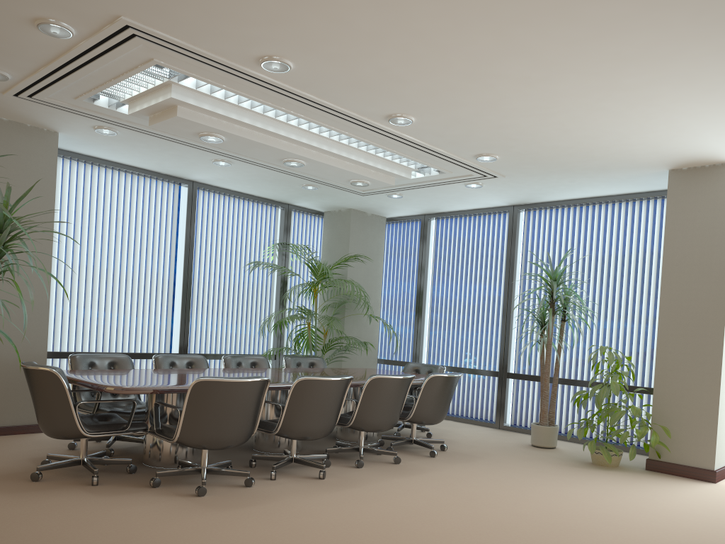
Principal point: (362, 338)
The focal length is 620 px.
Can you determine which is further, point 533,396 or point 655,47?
point 533,396

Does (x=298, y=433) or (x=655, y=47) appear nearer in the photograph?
(x=655, y=47)

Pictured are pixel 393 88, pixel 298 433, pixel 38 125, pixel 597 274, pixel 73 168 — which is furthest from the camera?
pixel 597 274

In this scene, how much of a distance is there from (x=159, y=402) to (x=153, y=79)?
250 centimetres

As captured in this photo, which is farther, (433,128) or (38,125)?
(38,125)

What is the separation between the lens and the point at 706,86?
424 cm

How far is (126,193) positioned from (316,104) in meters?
3.63

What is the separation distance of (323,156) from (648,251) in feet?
13.1

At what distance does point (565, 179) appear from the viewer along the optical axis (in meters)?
6.92

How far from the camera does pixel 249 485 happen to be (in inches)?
187

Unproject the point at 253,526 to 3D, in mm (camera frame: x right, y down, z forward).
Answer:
(-670, 1160, 3852)

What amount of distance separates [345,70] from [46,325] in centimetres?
405

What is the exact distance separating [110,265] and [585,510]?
592 centimetres

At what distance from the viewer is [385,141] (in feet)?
19.4

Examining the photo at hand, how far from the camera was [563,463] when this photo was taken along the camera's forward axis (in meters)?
6.41

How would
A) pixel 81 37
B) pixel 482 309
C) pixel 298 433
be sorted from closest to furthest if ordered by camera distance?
pixel 81 37 → pixel 298 433 → pixel 482 309

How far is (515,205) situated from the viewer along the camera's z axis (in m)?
8.43

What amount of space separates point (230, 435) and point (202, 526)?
87cm

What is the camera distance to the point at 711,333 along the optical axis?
19.6 feet

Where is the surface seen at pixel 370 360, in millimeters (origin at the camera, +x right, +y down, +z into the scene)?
(129, 343, 9868)

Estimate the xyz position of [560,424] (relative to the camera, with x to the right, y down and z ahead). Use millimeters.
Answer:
(2553, 1112, 8055)

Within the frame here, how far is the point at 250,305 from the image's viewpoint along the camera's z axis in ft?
29.9

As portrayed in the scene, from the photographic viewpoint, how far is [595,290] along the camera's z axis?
7799 mm
